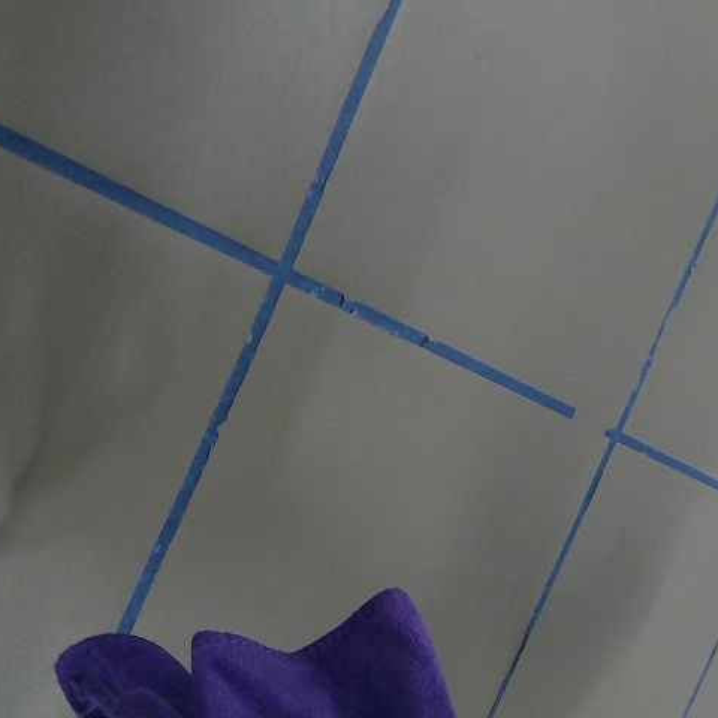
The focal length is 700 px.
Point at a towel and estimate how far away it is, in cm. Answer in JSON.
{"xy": [370, 669], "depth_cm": 25.9}
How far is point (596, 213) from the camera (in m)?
0.571
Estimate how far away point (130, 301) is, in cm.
38.2
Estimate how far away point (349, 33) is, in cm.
41.3
